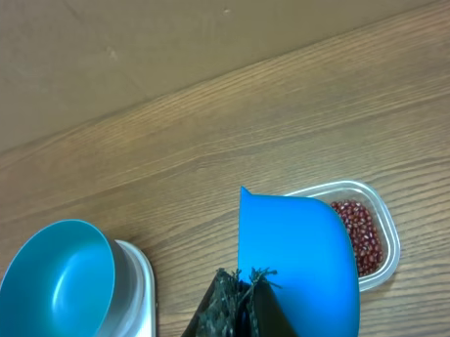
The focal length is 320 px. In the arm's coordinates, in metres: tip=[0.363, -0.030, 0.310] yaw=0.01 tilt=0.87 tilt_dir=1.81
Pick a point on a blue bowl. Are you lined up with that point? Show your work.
Blue bowl: at (63, 287)
Going straight down, the gripper lands at: (318, 307)
Gap right in the picture ≈ -0.344 m
Gap up in the picture ≈ 0.022 m
Picture right, in the arm's axes = (cos(yaw), sin(yaw)) = (cos(0.01), sin(0.01)) = (1.000, 0.010)
Picture up, in the arm's axes = (-sin(yaw), cos(yaw)) = (-0.010, 1.000)
Move = gap right * picture right + gap up * picture up = -0.344 * (1.000, 0.010) + 0.022 * (-0.010, 1.000) = (-0.344, 0.019) m
New position = tip + move = (0.363, -0.030) + (-0.344, 0.019) = (0.019, -0.011) m
Distance to move = sqrt((-0.344)^2 + 0.019^2) = 0.345 m
Lined up (within 0.02 m)? 0.345 >= 0.02, so no
